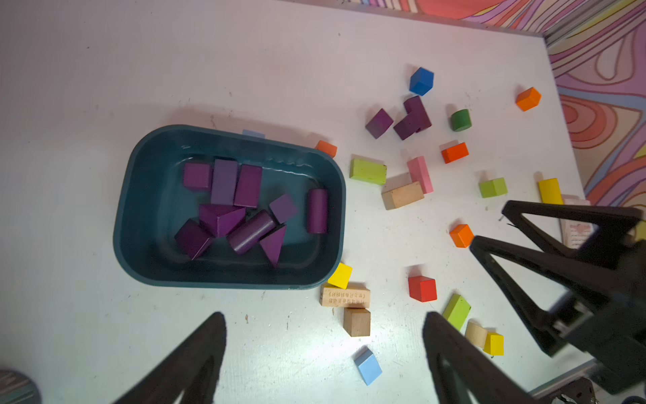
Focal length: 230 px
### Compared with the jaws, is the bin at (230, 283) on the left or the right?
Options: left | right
left

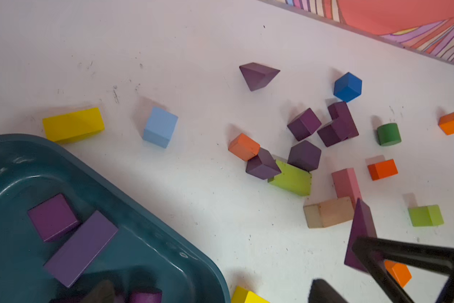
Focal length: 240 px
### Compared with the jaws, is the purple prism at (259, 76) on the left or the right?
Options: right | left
right

